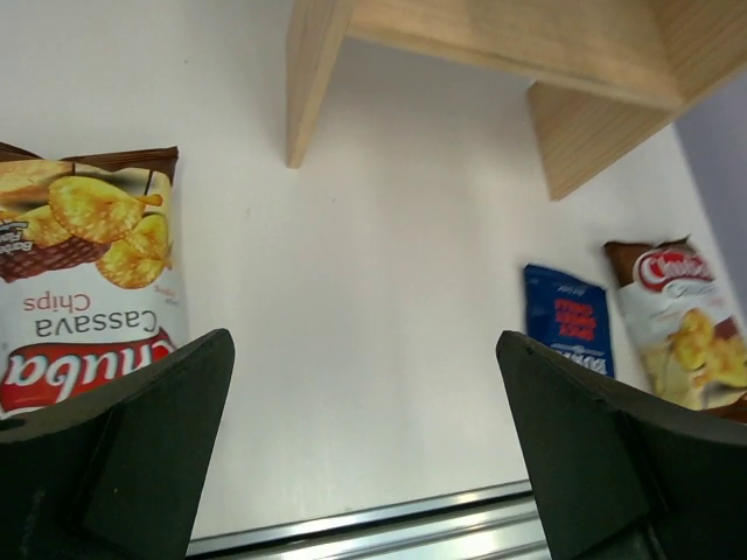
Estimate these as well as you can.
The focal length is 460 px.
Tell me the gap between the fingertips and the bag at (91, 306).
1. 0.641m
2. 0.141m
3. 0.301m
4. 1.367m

3. 0.301m

